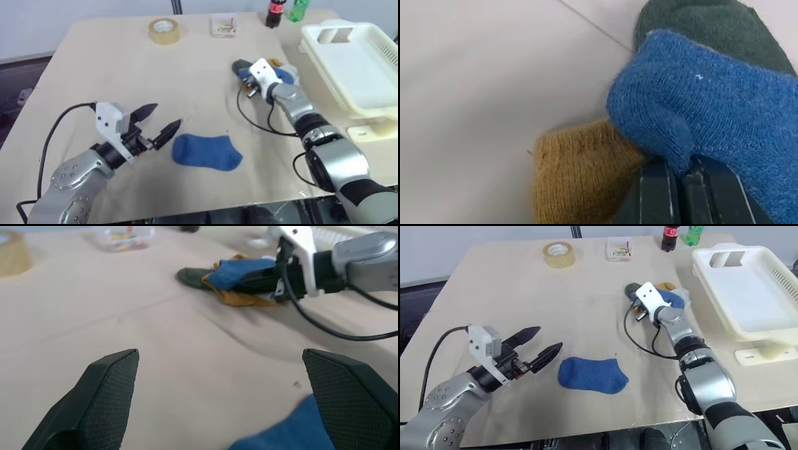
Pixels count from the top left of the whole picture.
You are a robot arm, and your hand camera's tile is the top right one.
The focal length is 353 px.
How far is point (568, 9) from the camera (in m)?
0.144
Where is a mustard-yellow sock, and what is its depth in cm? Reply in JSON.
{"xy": [575, 189], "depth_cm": 9.3}
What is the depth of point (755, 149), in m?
0.102
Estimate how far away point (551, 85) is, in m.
0.119
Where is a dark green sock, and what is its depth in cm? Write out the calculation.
Pixel: (710, 21)
Opposite edges: (639, 13), (770, 32)
Span in the image = √((770 - 639)² + (32 - 13)²) = 132 px
True span ≈ 6.0 cm
Depth = focal length × true span / span in the image = 353 × 6.0 / 132 = 16.0 cm
